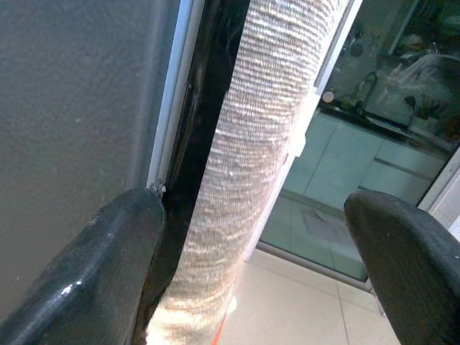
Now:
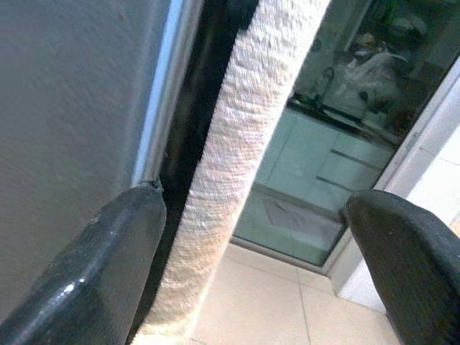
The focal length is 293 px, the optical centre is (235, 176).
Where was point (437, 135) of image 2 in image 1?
out of view
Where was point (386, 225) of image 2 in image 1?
on the gripper
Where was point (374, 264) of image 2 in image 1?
on the gripper
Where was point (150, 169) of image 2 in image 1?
moved
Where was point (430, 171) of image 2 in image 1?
out of view
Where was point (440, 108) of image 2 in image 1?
out of view
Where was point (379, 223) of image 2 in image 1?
on the gripper
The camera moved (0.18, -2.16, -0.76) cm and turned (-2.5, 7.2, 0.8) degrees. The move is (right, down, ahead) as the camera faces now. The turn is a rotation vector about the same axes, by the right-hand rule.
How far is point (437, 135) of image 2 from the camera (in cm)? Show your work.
Same point in image 1: out of view, so can't triangulate
Depth by eye ≈ 102.7 cm
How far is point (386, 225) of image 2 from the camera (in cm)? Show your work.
Same point in image 1: it moves with the camera, so can't triangulate
Depth by eye ≈ 7.9 cm
